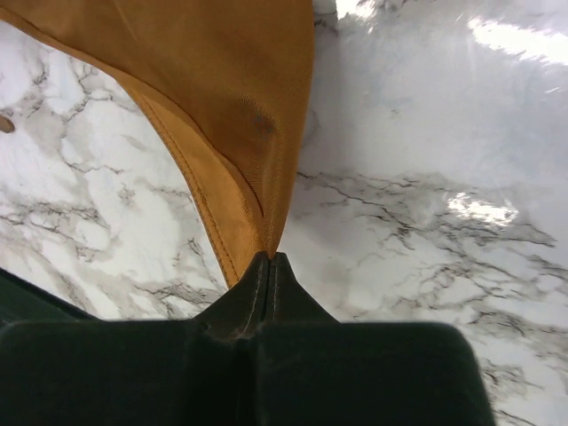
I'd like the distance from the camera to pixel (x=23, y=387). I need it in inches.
~1.2 inches

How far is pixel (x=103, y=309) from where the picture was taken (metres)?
~0.311 metres

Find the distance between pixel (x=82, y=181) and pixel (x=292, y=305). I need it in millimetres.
~232 millimetres

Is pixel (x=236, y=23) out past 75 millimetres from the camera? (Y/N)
Y

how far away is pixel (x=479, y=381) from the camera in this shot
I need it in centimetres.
~3.1 centimetres

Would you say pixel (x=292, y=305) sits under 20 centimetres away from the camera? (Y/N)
Y

